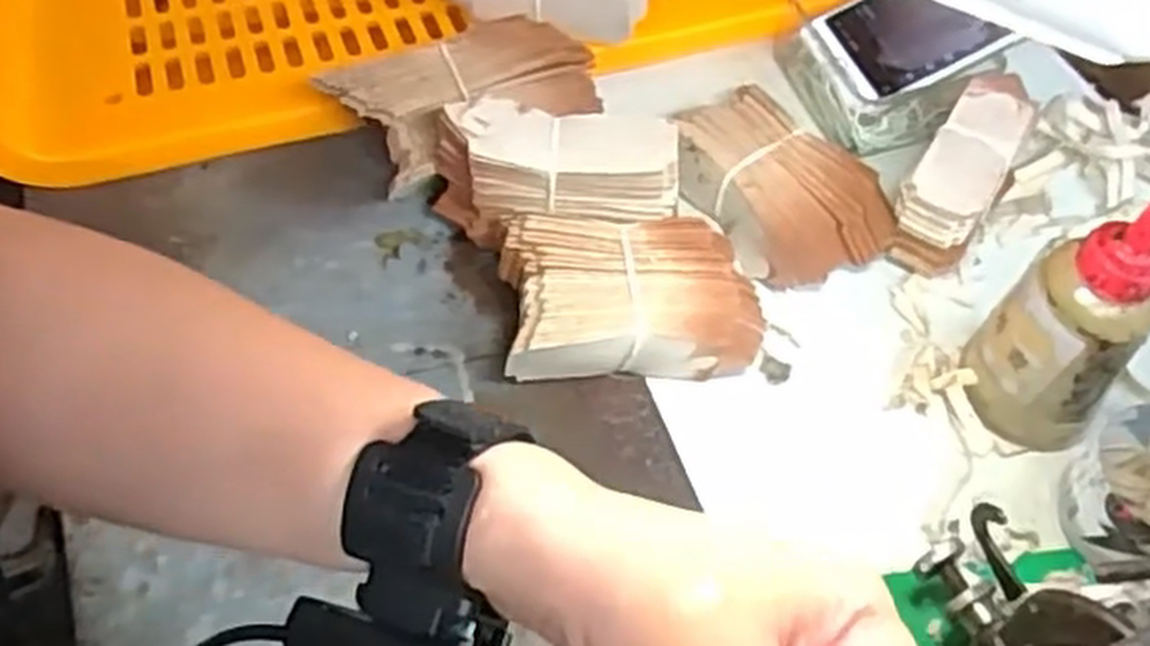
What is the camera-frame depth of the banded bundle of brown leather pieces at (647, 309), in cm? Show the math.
Edges: (518, 302), (759, 300)
True size across the line of sight ≈ 11.5 cm
Size in the image = sqrt((759 - 518)^2 + (302 - 300)^2) = 241 px
Focal length ≈ 1080 px
Depth = focal length * true size / size in the image = 1080 * 11.5 / 241 = 51.5 cm
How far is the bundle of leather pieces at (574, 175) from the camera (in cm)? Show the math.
Edges: (440, 173), (678, 173)
True size across the line of sight ≈ 11.6 cm
Size in the image = 678 - 440 = 238 px
Depth = focal length * true size / size in the image = 1080 * 11.6 / 238 = 52.6 cm
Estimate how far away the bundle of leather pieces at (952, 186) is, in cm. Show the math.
Edges: (1020, 78), (902, 266)
True size across the line of sight ≈ 11.8 cm
Size in the image = sqrt((1020 - 902)^2 + (266 - 78)^2) = 222 px
Depth = focal length * true size / size in the image = 1080 * 11.8 / 222 = 57.4 cm
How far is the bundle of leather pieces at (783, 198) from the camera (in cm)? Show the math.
Edges: (717, 96), (859, 266)
True size across the line of sight ≈ 11.7 cm
Size in the image = sqrt((859 - 717)^2 + (266 - 96)^2) = 222 px
Depth = focal length * true size / size in the image = 1080 * 11.7 / 222 = 56.9 cm
